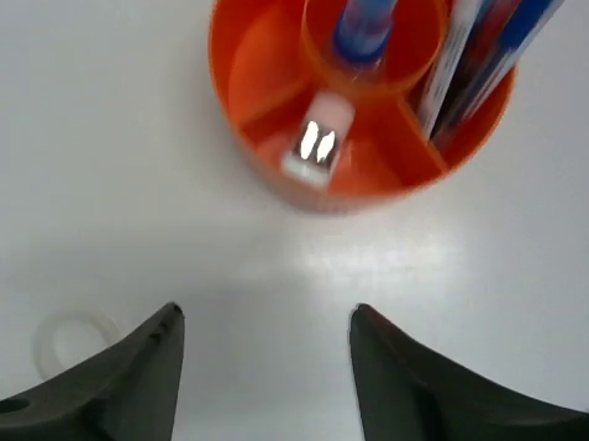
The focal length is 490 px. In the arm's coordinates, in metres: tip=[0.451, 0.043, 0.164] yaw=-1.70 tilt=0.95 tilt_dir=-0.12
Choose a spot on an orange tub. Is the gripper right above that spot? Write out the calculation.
Orange tub: at (282, 0)
Where the gripper would land: (272, 301)
Offset right in the image ≈ 0.008 m
Offset up in the image ≈ 0.173 m
Image right, in the arm's axes = (cos(yaw), sin(yaw)) = (cos(-1.70), sin(-1.70)) = (-0.129, -0.992)
Image up, in the arm's axes = (-sin(yaw), cos(yaw)) = (0.992, -0.129)
Move = offset right · image right + offset up · image up = 0.008 · (-0.129, -0.992) + 0.173 · (0.992, -0.129) = (0.171, -0.030) m
New position = tip + move = (0.451, 0.043) + (0.171, -0.030) = (0.622, 0.013) m
Length of the move = √(0.171² + (-0.030)²) = 0.174 m
Lined up (within 0.02 m)? 0.174 ≥ 0.02, so no
